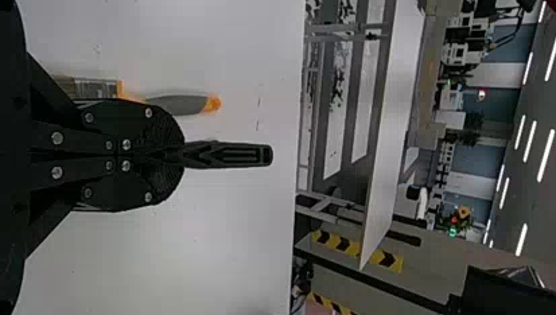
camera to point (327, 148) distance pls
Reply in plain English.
Somewhere near 2.65 meters.
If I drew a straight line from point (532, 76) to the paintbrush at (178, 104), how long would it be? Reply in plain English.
~12.04 meters
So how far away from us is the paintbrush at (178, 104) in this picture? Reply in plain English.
Roughly 0.33 meters from the viewpoint.
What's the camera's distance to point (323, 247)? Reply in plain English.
It's 2.68 meters away.
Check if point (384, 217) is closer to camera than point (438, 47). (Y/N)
Y.
